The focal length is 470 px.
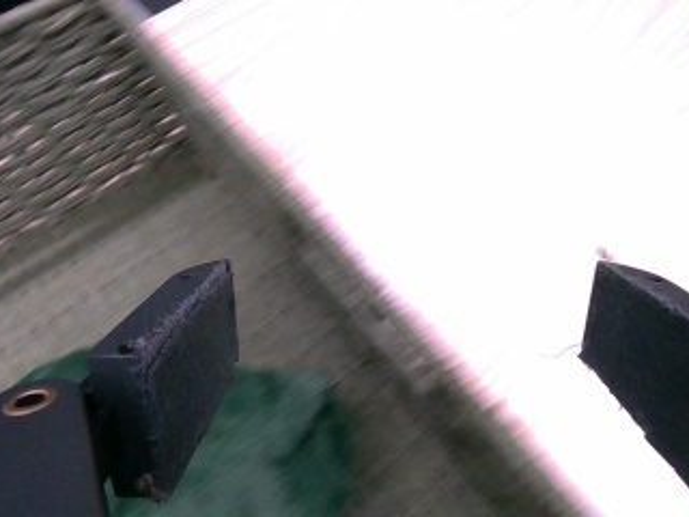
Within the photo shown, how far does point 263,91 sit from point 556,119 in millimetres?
209

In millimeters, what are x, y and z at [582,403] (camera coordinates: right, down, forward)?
(123, 75, 234)

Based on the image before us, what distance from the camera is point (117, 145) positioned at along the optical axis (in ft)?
0.93

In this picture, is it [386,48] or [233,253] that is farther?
[386,48]

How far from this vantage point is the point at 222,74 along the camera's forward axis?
354mm

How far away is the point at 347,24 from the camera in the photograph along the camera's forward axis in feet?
1.22

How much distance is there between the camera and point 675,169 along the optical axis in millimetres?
292

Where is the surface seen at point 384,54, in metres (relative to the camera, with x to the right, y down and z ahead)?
(0.031, -0.155, 0.353)

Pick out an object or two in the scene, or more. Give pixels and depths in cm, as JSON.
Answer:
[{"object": "basket wall", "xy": [44, 184], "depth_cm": 27.6}]

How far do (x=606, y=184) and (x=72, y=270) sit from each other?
1.085 feet

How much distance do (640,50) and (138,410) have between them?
416 millimetres

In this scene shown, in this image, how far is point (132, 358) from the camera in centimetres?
6.6

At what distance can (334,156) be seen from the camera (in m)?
0.31

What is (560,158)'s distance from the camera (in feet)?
0.99

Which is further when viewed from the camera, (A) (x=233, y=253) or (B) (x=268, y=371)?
(A) (x=233, y=253)

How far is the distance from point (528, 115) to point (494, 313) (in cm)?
15.1

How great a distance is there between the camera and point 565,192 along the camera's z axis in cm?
28.9

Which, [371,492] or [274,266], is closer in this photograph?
[371,492]
